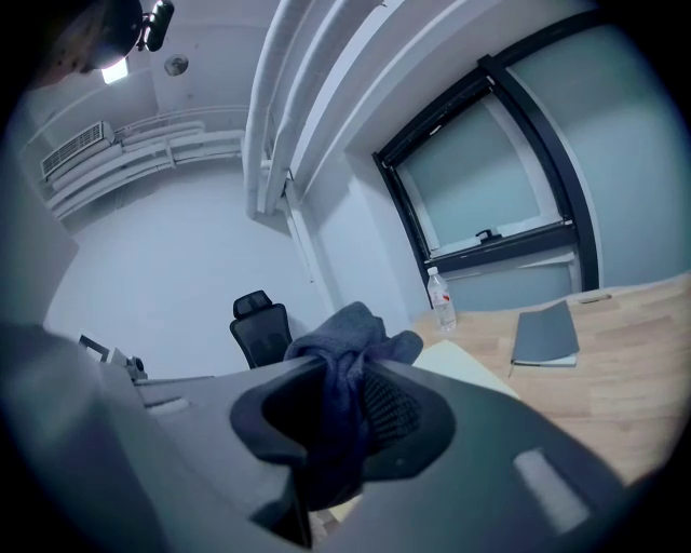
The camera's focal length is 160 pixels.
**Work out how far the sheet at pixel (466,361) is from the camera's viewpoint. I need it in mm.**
The camera is 269 mm from the sheet at pixel (466,361).

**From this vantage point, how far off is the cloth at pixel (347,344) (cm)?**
Around 10 cm.

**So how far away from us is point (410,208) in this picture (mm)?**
Approximately 1009 mm.

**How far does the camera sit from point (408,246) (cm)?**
Approximately 103 cm.

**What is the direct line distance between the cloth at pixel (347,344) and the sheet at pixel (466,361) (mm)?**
Just about 326 mm.

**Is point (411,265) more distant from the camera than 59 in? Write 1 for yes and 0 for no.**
0

